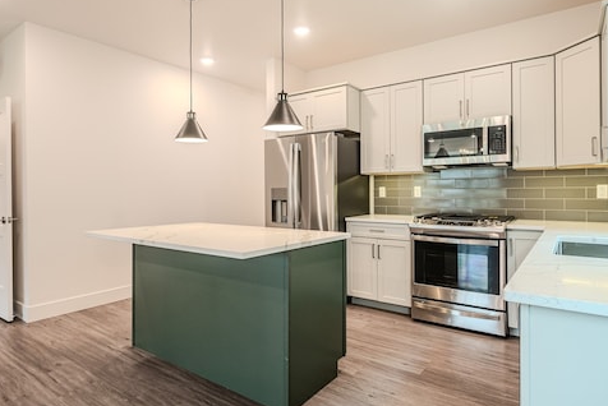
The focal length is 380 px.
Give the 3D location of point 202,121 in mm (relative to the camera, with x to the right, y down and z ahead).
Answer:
(-1343, -1073, 4923)

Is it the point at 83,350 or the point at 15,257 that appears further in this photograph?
the point at 15,257

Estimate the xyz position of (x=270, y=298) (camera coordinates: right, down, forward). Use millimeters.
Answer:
(-187, 516, 2075)

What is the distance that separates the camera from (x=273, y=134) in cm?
471

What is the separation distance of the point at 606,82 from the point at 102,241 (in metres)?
4.52

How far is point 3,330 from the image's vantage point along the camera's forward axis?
10.6 ft

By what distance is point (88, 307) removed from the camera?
3.82 meters

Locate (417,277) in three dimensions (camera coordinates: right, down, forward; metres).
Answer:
(1.02, 0.68, 3.51)

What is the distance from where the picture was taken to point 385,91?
4014 mm

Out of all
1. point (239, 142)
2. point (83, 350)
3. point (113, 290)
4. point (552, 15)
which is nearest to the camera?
point (83, 350)

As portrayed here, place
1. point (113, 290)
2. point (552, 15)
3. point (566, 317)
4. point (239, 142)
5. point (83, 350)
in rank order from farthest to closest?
point (239, 142) → point (113, 290) → point (552, 15) → point (83, 350) → point (566, 317)

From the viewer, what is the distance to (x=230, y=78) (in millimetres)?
5165

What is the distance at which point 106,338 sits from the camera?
309cm

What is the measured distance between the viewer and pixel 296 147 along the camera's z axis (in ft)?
13.3

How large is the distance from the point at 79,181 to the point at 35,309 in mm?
1249

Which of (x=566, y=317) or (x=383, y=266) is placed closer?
(x=566, y=317)

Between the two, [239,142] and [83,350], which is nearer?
[83,350]

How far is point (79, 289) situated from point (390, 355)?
3041mm

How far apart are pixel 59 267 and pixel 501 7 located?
4659mm

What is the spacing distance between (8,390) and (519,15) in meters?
4.81

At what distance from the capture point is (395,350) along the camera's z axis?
2.92 meters

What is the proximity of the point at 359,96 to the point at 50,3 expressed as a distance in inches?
118

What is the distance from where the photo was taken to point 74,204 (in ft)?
12.1
